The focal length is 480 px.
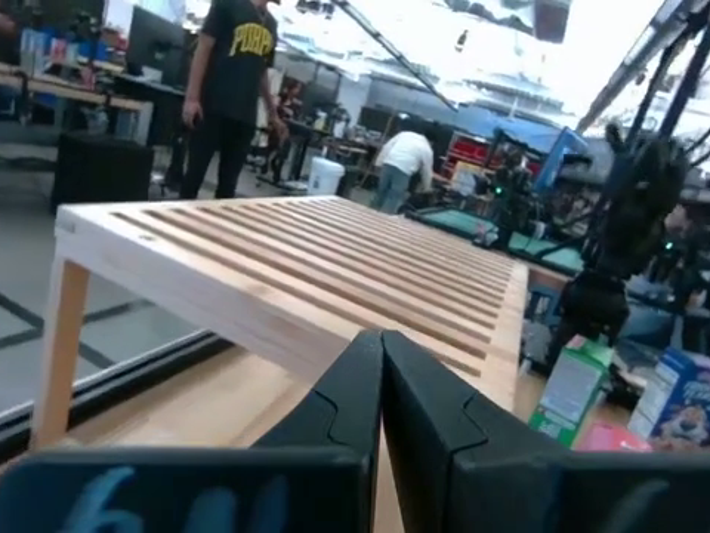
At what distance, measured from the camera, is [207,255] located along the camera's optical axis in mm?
261

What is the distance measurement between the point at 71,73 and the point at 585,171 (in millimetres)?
3620

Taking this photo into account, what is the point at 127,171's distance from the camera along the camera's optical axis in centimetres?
317.5

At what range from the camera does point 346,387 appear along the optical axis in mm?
75

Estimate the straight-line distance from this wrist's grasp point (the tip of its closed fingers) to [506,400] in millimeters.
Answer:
109

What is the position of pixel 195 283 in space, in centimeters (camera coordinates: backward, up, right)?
(-22.9, -0.8, -7.7)

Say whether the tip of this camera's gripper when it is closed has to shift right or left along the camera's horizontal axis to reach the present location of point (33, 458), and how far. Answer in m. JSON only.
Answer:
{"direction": "left", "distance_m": 0.030}

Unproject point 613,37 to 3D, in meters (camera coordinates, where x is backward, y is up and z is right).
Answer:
(-4.460, 2.109, 2.380)

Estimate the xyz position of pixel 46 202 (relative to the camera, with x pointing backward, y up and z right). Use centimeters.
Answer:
(-332.5, 45.8, -219.2)

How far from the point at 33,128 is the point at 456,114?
12.402 ft

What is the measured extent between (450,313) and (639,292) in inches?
66.84

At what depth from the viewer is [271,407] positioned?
1.406ft

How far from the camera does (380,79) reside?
5.08m

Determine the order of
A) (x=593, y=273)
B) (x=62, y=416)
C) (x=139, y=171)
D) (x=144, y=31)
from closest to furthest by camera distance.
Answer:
(x=62, y=416), (x=593, y=273), (x=139, y=171), (x=144, y=31)

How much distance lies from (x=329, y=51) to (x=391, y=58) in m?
0.67

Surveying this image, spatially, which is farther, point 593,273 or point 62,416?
point 593,273

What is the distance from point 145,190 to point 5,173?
1053 millimetres

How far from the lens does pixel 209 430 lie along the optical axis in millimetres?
375

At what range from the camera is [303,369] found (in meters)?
0.22

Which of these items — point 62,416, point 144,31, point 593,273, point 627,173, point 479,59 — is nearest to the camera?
point 62,416

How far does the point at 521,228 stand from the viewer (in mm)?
1771

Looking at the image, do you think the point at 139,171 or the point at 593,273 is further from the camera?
the point at 139,171

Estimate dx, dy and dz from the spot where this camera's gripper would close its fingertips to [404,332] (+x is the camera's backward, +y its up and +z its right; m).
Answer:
(-0.126, -0.012, 0.017)

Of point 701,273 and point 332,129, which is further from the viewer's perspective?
point 332,129

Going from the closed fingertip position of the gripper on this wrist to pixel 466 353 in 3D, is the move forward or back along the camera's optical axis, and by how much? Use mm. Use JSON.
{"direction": "forward", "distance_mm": 128}

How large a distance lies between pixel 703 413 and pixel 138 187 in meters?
3.39

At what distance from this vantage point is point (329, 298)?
246mm
